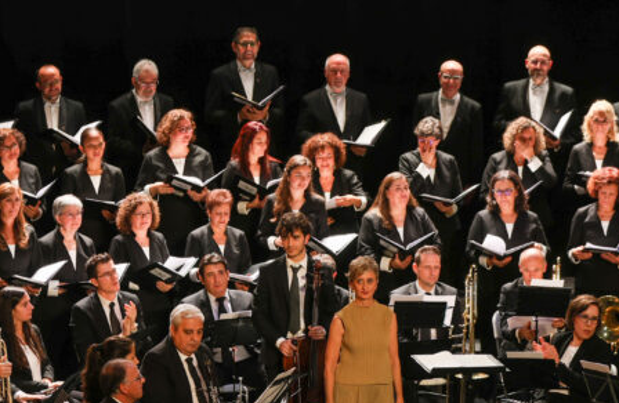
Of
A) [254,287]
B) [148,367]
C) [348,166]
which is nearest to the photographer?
[148,367]

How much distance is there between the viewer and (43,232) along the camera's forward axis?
63.1 ft

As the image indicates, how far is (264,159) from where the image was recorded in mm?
17235

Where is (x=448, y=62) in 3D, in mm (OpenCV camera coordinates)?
(1126, -1127, 18864)

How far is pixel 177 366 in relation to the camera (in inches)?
506

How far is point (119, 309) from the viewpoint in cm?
1483

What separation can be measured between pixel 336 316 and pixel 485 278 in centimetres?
449

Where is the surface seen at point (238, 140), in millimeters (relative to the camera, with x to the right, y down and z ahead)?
(-532, -460, 17357)

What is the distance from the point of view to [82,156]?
686 inches

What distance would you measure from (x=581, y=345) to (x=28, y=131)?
582 centimetres

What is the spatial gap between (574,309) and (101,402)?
3.80 metres

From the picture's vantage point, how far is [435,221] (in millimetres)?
17724

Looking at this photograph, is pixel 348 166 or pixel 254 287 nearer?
pixel 254 287

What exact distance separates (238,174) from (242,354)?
2313 mm

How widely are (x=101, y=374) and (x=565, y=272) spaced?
9.04 m

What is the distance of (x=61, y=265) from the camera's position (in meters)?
15.0

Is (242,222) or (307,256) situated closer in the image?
(307,256)

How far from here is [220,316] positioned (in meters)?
14.5

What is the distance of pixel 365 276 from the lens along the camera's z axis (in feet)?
42.0

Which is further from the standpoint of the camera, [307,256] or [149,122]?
[149,122]

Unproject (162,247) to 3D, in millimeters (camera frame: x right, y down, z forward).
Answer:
(-1036, 326, 16325)

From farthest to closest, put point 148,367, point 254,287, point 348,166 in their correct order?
point 348,166
point 254,287
point 148,367

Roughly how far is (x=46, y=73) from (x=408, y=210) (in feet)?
10.3
